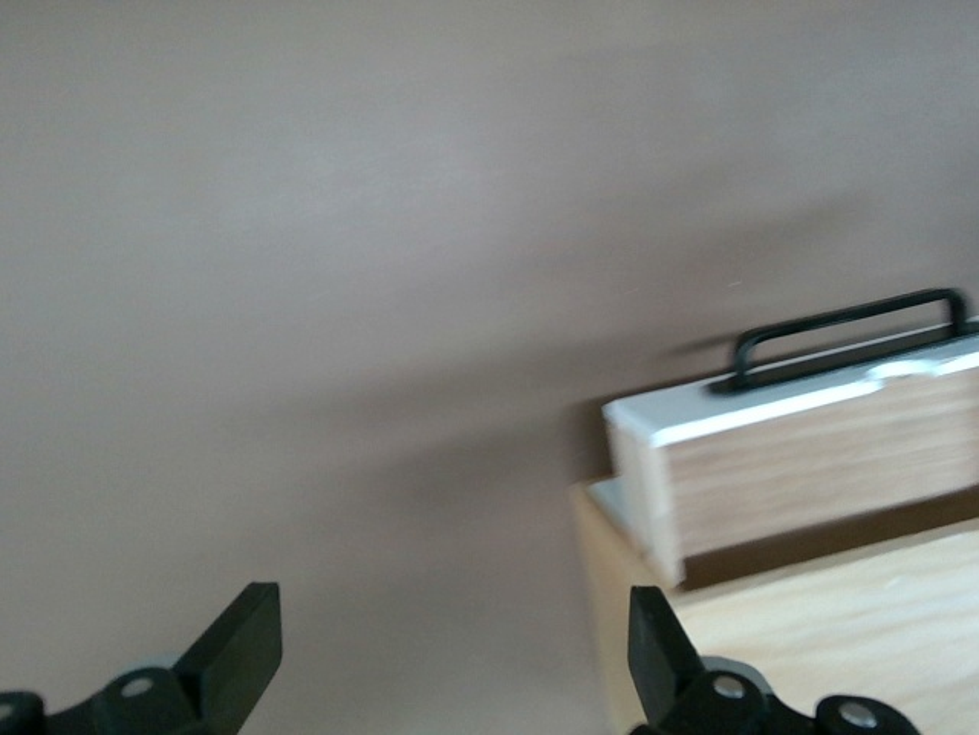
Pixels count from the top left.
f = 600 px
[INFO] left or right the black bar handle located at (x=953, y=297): right
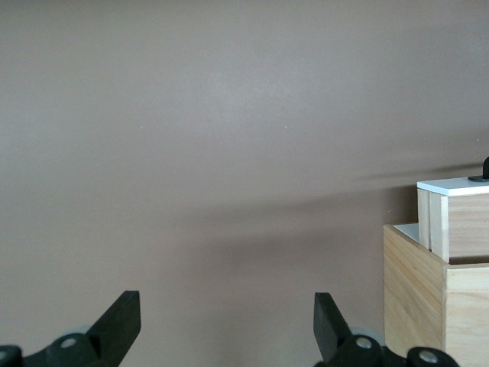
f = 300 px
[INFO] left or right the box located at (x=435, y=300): right
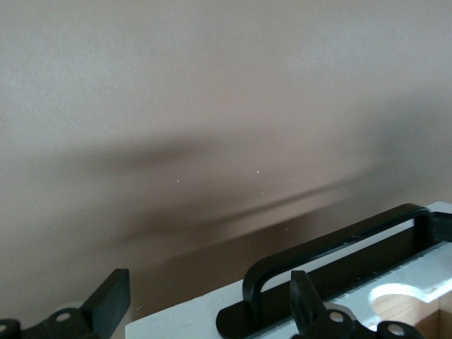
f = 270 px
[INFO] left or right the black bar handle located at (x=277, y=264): right
